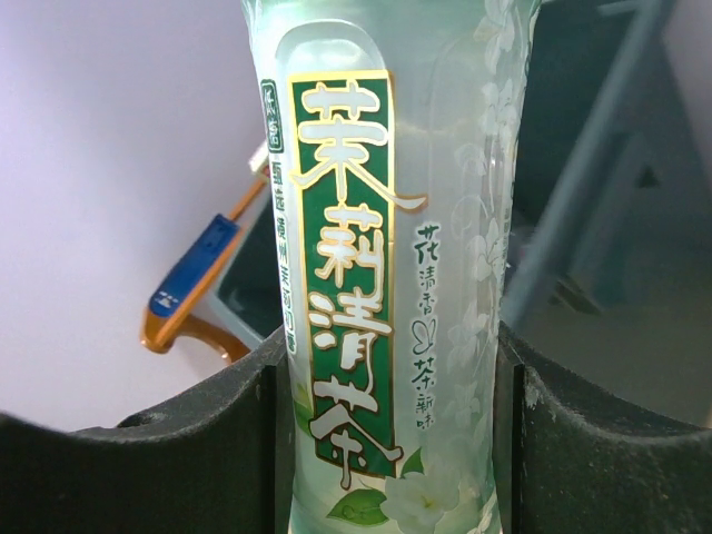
Is the camera closer to pixel [579, 336] than to pixel [246, 201]? (yes/no) -> Yes.
What's nearer the camera in this picture, pixel [375, 209] or pixel [616, 235]? Tell me briefly. -> Pixel [375, 209] is nearer.
Compared with pixel [416, 452], is pixel [638, 313] closer to the camera? (yes/no) -> No.
please estimate depth for pixel [701, 122]
Tell me briefly. -> Maybe 13.0 inches.
